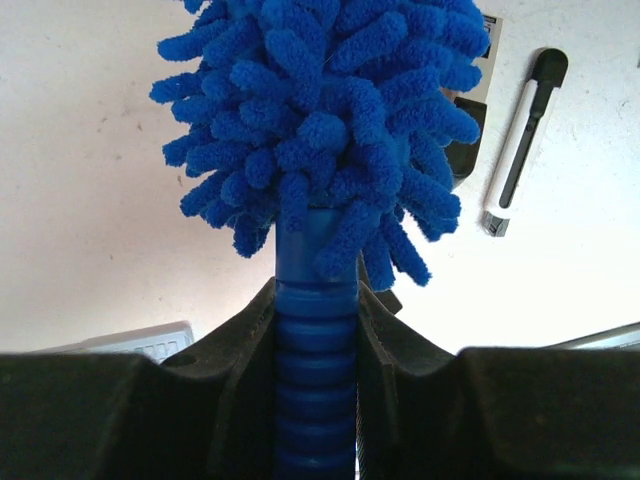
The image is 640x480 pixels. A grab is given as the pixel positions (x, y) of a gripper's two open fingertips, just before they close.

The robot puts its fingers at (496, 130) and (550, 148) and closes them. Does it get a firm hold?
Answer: Yes

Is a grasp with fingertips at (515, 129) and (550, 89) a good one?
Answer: No

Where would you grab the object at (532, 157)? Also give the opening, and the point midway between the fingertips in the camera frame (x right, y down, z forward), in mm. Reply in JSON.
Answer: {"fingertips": [[493, 136], [548, 153]], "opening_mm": 50, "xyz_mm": [176, -83, 342]}

